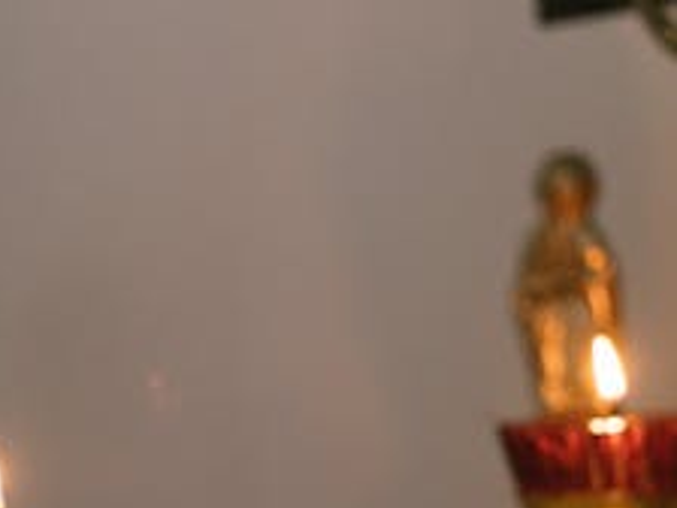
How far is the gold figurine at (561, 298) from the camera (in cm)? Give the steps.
Endpoints: (555, 150), (579, 415)
True size ≈ 11.2 cm
Size in pixels = √((579 - 555)² + (415 - 150)²) = 266 px
Focal length ≈ 4140 px
Depth = focal length · true size / size in pixels = 4140 · 11.2 / 266 = 174.3 cm
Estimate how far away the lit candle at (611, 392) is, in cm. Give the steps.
Endpoints: (610, 335), (608, 438)
True size ≈ 3.8 cm
Size in pixels = √((610 - 608)² + (438 - 335)²) = 103 px
Depth = focal length · true size / size in pixels = 4140 · 3.8 / 103 = 152.7 cm
